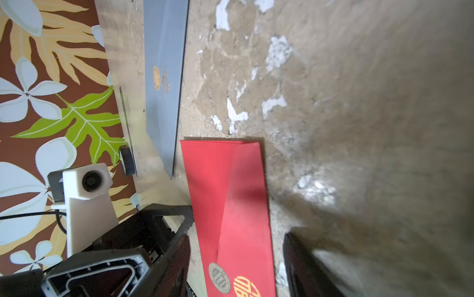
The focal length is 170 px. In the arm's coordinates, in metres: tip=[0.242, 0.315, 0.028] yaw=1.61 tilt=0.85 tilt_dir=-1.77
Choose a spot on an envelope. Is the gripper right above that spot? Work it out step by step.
Envelope: at (230, 206)
Spot straight below the gripper: (260, 225)
Error right in the picture ≈ -0.028 m
Error up in the picture ≈ 0.000 m
Picture right, in the arm's axes = (cos(yaw), sin(yaw)) = (cos(1.61), sin(1.61)) = (-0.039, 0.999)
Picture up, in the arm's axes = (-sin(yaw), cos(yaw)) = (-0.999, -0.039)
Move = error right × picture right + error up × picture up = -0.028 × (-0.039, 0.999) + 0.000 × (-0.999, -0.039) = (0.001, -0.028) m
Target = tip + move = (0.242, 0.315) + (0.001, -0.028) = (0.243, 0.287) m
Length of the move = √(0.001² + (-0.028)²) = 0.028 m
Lined up (within 0.02 m)? 0.028 ≥ 0.02, so no
